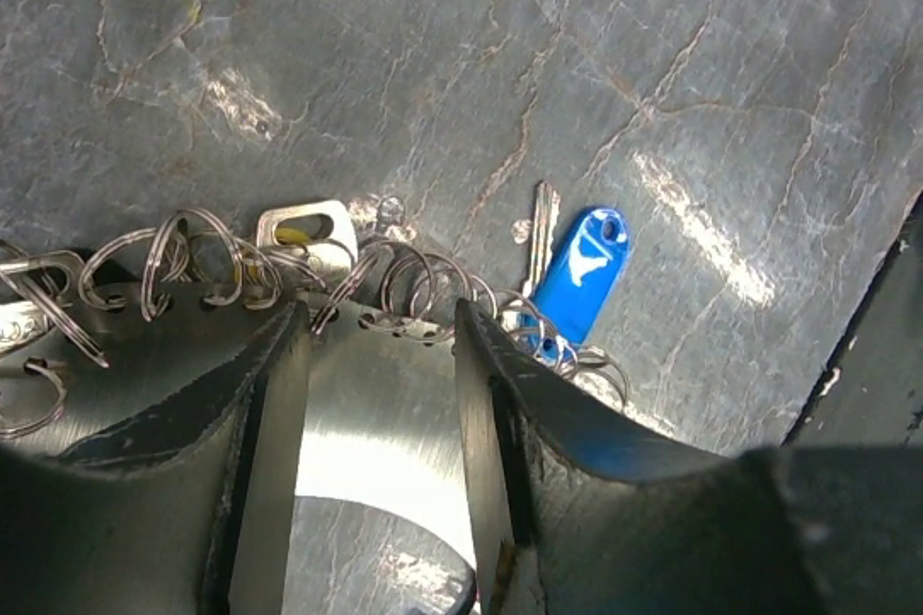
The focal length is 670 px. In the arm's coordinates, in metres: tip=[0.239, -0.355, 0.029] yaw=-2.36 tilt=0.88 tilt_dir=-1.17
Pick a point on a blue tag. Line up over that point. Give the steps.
Blue tag: pixel (573, 292)
Spot straight below the gripper: (354, 304)
Gap right in the image ≈ 0.068 m
Gap up in the image ≈ -0.003 m
Image right, in the arm's axes = (cos(yaw), sin(yaw)) = (cos(-2.36), sin(-2.36)) = (-0.710, -0.704)
Image up, in the arm's axes = (-sin(yaw), cos(yaw)) = (0.704, -0.710)
Move = gap right × image right + gap up × image up = 0.068 × (-0.710, -0.704) + (-0.003) × (0.704, -0.710) = (-0.050, -0.046) m
Target = tip + move = (0.239, -0.355) + (-0.050, -0.046) = (0.189, -0.401) m
Length of the move = √((-0.050)² + (-0.046)²) = 0.068 m
Lined up before moving (within 0.02 m)? 0.068 ≥ 0.02, so no
